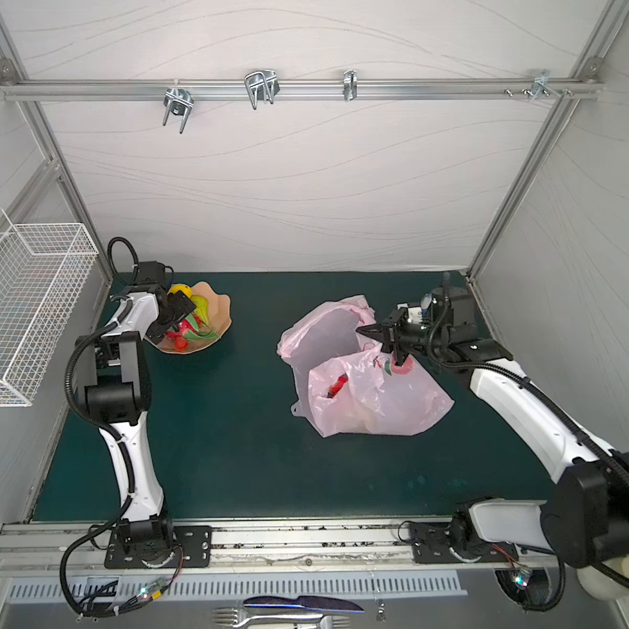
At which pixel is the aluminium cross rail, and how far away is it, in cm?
(9, 90), 79.6 cm
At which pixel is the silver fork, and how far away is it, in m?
(233, 617), 0.666 m
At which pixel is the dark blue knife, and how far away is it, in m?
(301, 602), 0.694 m
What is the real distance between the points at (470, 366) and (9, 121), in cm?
101.3
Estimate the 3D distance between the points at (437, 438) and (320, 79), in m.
0.82
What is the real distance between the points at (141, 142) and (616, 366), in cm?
115.0
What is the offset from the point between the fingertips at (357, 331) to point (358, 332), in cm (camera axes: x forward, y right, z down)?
-1.2, 0.1, 0.0
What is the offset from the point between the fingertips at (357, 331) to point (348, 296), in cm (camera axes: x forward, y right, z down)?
11.7, 0.3, -7.6
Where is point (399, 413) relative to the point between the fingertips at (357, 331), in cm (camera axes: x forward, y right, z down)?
-3.2, 7.8, 16.4
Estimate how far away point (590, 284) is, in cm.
82.4
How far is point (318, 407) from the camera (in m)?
0.80
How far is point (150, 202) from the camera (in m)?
1.06
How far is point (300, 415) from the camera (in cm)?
90.3
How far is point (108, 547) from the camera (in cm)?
74.8
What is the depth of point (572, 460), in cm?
43.7
